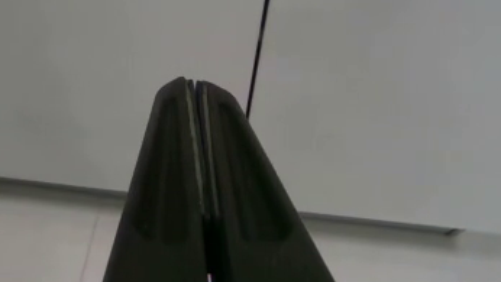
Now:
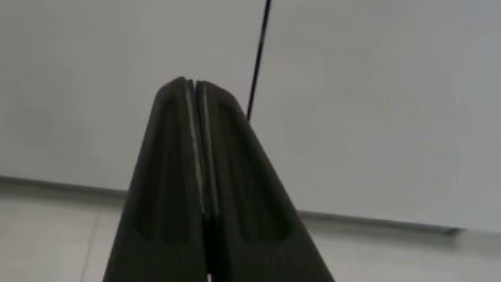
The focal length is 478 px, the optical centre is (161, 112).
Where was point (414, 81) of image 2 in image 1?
[412, 82]
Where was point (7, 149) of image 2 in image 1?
[6, 150]
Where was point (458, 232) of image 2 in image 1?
[456, 232]
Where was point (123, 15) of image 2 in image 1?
[122, 16]
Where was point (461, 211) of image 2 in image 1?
[459, 212]
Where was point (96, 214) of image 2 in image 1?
[95, 215]
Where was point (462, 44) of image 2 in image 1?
[459, 44]
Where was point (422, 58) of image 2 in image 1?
[419, 59]
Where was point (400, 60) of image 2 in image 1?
[398, 60]
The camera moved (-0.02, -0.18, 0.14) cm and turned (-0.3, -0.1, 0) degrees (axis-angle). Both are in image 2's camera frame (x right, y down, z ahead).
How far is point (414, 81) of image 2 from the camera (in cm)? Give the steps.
Match in image 1: (412, 82)
Lens distortion: small
Corrected for the turn = (412, 82) rotated by (0.3, 0.1, 0) degrees = (413, 79)
Disparity in y = 79 - 81 = -2 px, too small to triangulate
Depth by eye ≈ 50.8 cm
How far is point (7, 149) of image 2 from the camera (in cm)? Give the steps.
Match in image 1: (6, 150)
Lens distortion: small
Corrected for the turn = (6, 150) rotated by (0.3, 0.1, 0) degrees = (7, 147)
Disparity in y = 147 - 149 = -2 px, too small to triangulate
Depth by eye ≈ 68.9 cm
